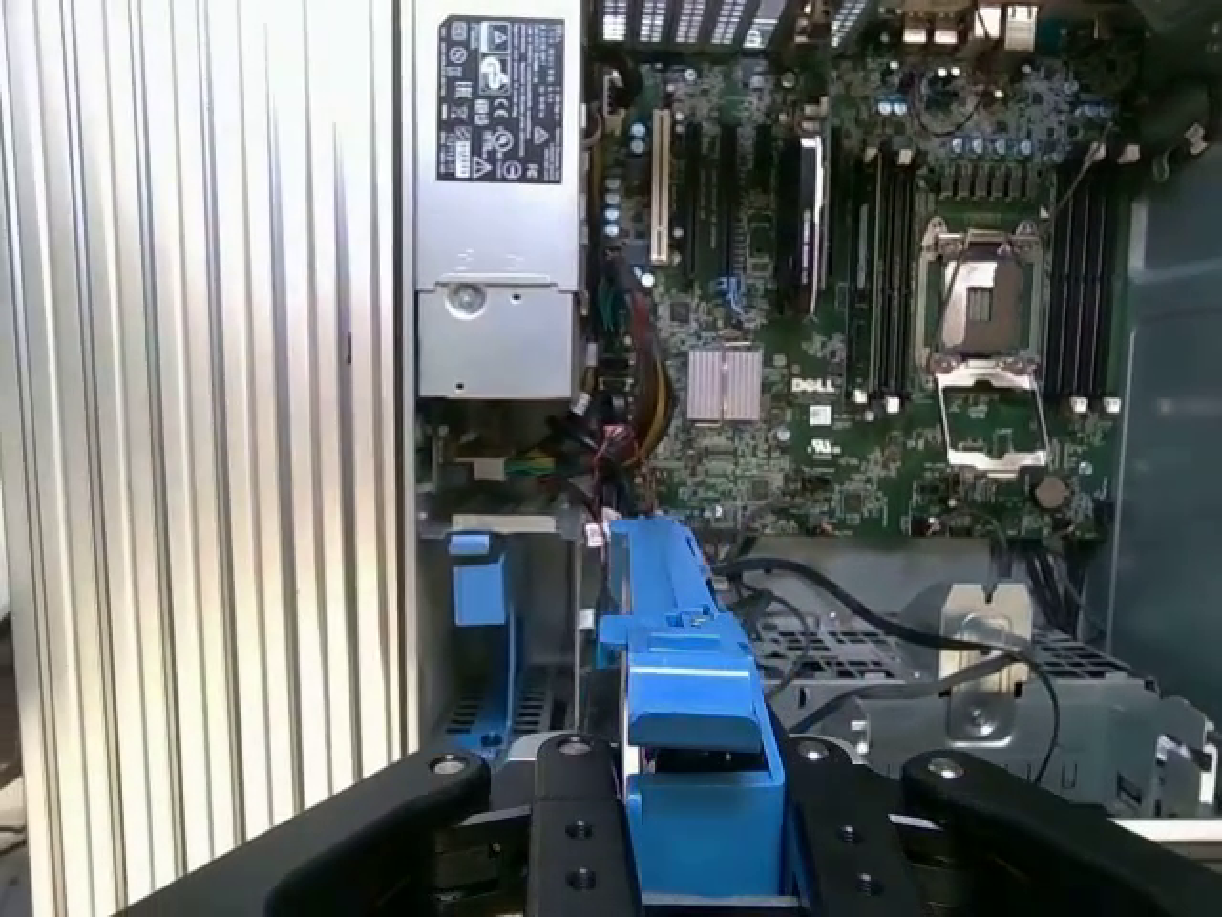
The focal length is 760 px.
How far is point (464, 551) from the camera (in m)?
0.329
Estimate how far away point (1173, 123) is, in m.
0.434
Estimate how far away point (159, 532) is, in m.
0.506
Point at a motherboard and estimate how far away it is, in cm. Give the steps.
Position in the image: (842, 230)
Edges: (857, 533), (866, 53)
Apparent span = sqrt((866 - 857)^2 + (533 - 53)^2) = 480 px
True span ≈ 29.3 cm
Depth = focal length * true span / apparent span = 760 * 29.3 / 480 = 46.4 cm
